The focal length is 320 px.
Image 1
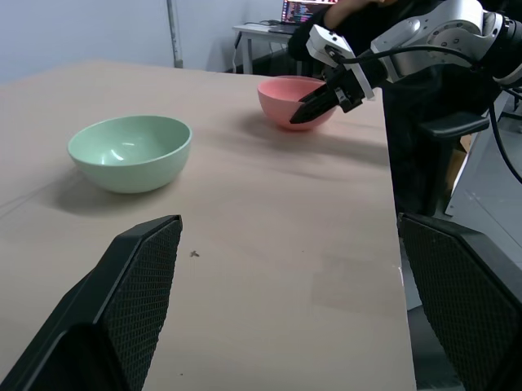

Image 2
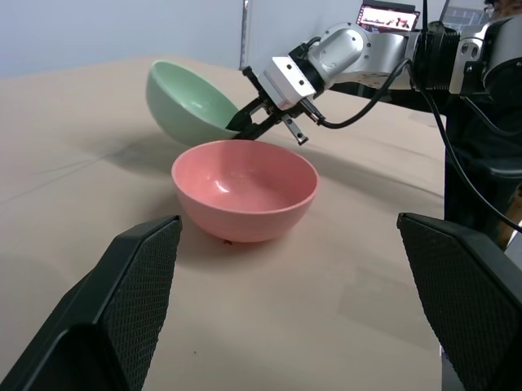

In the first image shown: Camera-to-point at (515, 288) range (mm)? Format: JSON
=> {"answer_mm": 60}
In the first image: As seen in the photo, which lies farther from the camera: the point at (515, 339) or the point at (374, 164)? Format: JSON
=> {"answer": "point at (374, 164)"}
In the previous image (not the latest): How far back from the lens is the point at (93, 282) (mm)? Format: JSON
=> {"answer_mm": 64}
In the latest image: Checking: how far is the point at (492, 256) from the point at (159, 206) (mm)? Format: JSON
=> {"answer_mm": 304}
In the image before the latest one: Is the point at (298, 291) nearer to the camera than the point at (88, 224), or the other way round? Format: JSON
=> {"answer": "point at (298, 291)"}
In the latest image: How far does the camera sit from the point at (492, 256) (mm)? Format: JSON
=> {"answer_mm": 67}
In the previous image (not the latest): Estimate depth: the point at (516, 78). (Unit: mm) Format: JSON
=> {"answer_mm": 372}
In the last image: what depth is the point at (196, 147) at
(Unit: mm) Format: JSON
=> {"answer_mm": 327}
